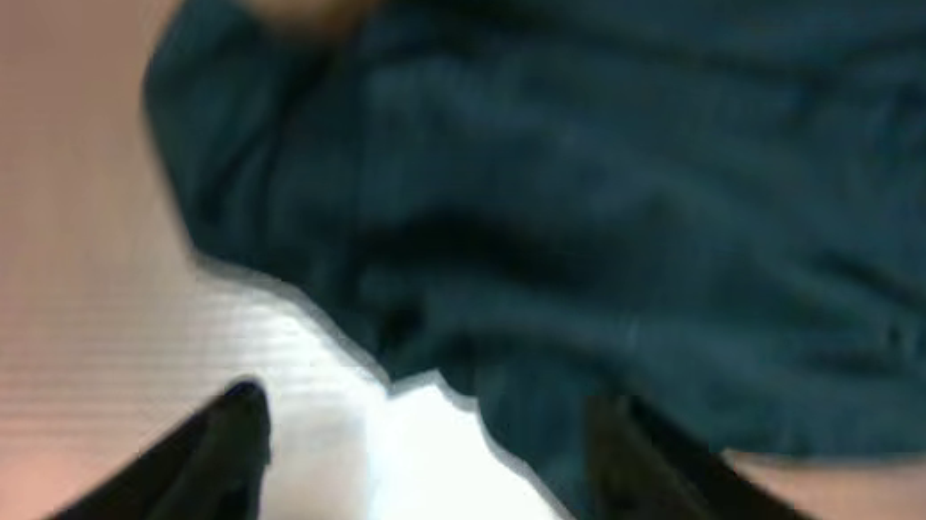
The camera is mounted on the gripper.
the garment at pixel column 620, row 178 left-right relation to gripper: Right.
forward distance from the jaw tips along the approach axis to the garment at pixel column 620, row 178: 4.9 inches.
